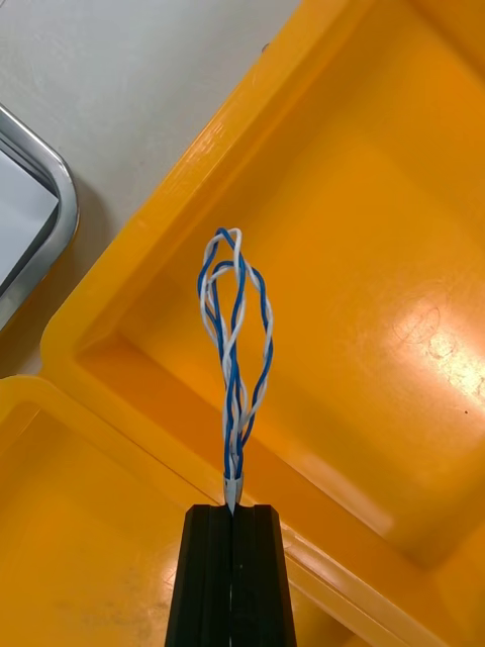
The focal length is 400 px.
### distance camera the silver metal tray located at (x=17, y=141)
21.1 cm

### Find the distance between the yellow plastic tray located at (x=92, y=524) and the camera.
28.9 cm

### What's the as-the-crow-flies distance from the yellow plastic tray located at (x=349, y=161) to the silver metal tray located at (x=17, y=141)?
19.1 cm

